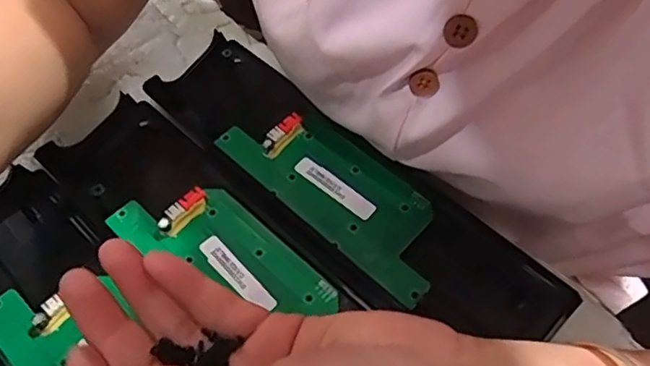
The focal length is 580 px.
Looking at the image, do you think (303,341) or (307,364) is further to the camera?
(303,341)

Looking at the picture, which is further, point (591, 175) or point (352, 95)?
point (352, 95)

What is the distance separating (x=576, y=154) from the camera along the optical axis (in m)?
0.213

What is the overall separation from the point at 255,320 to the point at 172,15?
0.253 metres

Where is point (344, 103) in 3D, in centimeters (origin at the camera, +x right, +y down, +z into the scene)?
(0.9, -3.5, 25.7)

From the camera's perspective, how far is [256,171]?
1.020 ft

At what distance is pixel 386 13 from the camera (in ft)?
0.687

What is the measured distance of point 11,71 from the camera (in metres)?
0.228

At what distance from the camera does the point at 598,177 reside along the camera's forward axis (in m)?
0.218

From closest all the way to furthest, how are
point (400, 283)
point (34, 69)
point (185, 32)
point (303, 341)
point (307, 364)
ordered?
point (307, 364), point (303, 341), point (34, 69), point (400, 283), point (185, 32)

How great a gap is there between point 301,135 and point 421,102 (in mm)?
103

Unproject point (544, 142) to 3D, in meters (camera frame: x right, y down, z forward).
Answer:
(0.083, -0.015, 0.218)

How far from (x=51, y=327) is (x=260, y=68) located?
0.180 m

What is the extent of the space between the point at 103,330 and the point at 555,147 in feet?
0.567

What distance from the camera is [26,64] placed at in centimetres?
24.0

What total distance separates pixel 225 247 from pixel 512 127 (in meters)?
0.146

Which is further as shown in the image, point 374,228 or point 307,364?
point 374,228

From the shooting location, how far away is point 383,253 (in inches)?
11.19

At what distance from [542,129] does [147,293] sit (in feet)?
0.504

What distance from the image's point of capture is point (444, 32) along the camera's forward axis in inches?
7.75

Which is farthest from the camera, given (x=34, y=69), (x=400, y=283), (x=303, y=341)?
(x=400, y=283)

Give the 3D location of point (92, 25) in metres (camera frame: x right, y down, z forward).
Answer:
(-0.119, -0.081, 0.297)

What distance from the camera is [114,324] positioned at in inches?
7.58
